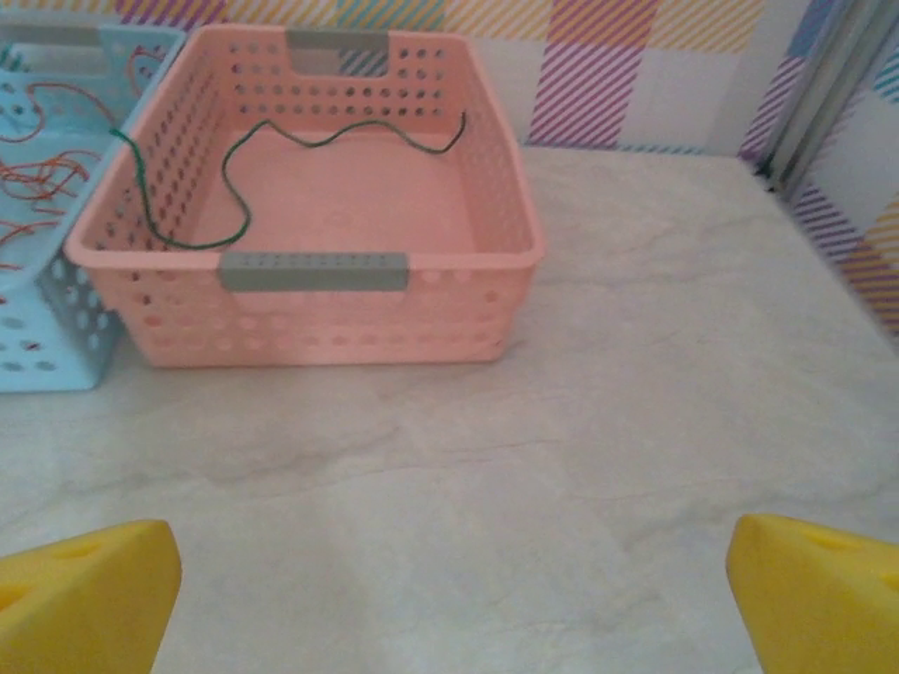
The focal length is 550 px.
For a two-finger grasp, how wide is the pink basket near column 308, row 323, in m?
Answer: 0.21m.
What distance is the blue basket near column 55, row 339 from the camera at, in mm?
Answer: 247mm.
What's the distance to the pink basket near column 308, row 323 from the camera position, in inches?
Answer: 11in.
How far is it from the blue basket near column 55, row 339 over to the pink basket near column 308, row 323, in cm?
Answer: 11cm.
